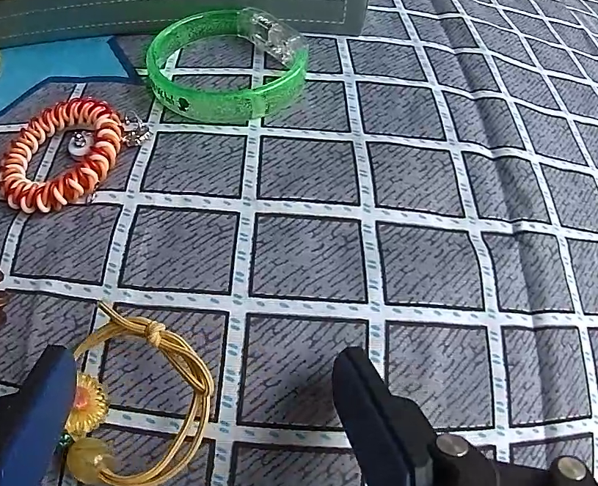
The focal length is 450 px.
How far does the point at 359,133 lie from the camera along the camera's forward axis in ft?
0.62

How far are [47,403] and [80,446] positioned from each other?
33mm

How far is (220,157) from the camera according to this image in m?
0.17

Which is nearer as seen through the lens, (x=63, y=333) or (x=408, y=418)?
(x=408, y=418)

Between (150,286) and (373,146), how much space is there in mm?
105

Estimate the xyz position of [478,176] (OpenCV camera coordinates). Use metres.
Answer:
(0.077, -0.028, 0.181)

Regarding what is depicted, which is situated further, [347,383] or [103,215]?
[103,215]

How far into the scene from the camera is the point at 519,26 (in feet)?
0.88

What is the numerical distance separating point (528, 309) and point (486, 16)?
0.695ft

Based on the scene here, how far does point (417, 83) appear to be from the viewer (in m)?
0.21

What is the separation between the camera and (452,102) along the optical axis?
0.20 m

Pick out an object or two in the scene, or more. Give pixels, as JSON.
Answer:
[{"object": "yellow cord bracelet", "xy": [157, 400]}]

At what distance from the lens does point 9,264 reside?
0.458 ft

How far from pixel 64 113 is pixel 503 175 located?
0.19 metres

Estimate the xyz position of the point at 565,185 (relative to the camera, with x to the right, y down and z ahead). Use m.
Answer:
(0.128, -0.026, 0.186)

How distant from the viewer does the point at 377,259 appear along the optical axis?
15.5 centimetres

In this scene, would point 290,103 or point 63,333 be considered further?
point 290,103

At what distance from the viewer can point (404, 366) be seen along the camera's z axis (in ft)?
0.45
